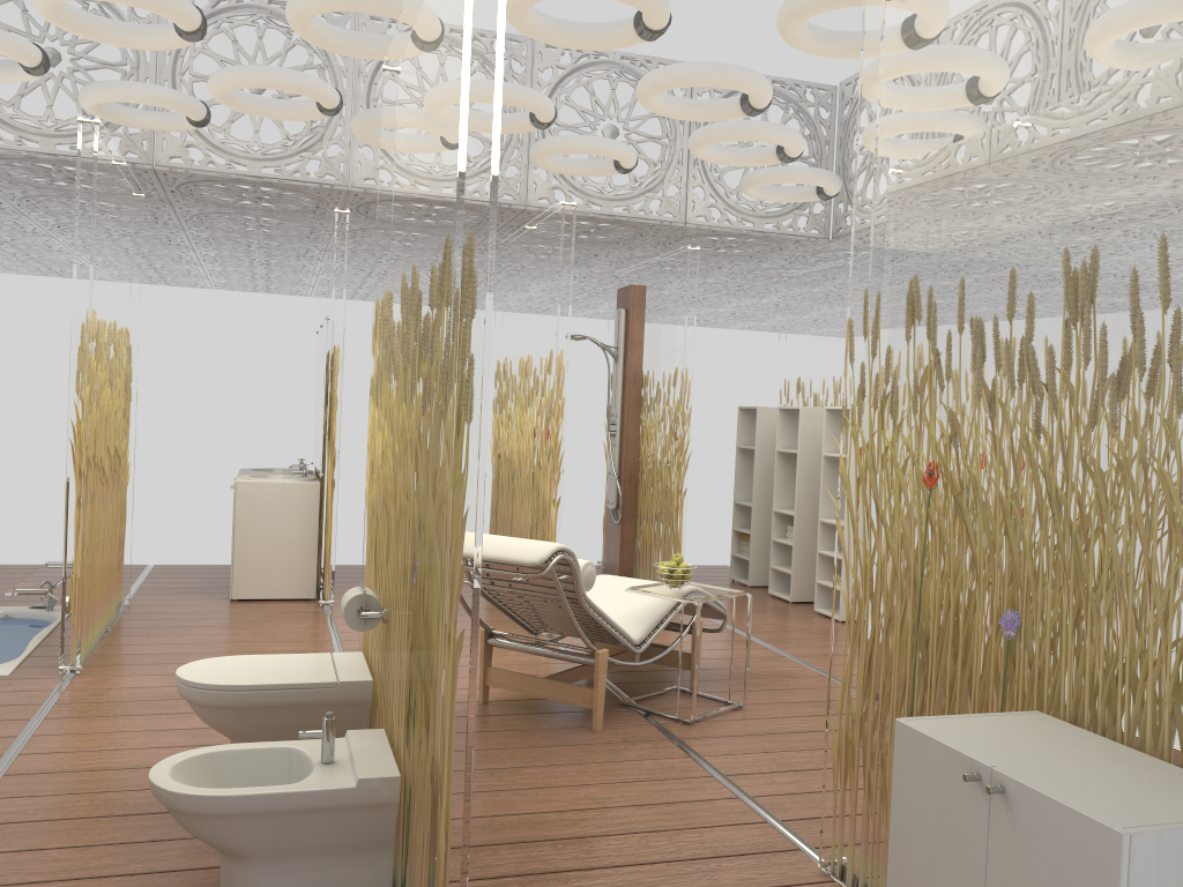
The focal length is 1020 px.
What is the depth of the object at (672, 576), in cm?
471.0
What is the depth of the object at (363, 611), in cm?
314.0
